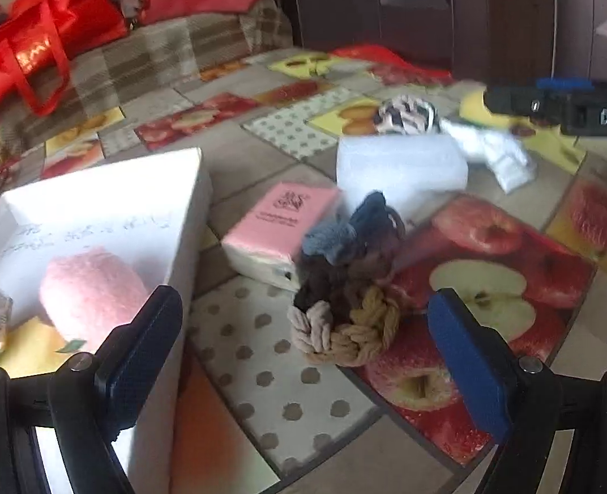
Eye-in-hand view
Query: Need to know how much deeper pixel (467, 106) is than the pink tissue pack seen at (278, 229). Use cm. If something is missing from the image, reply "N/A".
Result: Around 11 cm, I think.
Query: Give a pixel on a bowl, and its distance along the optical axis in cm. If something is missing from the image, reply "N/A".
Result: N/A
Query: At which pixel can you see a fuzzy pink roll, and how far away, in cm? If something is missing from the image, reply "N/A".
Result: (91, 295), 15 cm
Query: Estimate how far from the lens pixel (28, 106) is. Use cm.
Result: Pixel (28, 106) sits about 52 cm away.
Query: How far does pixel (449, 443) lie from the point of view of this shot? Use cm.
Result: It's about 13 cm away.
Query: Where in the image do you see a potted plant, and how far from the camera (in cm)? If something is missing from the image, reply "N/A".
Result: N/A
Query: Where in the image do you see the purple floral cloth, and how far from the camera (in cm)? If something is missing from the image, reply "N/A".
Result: N/A
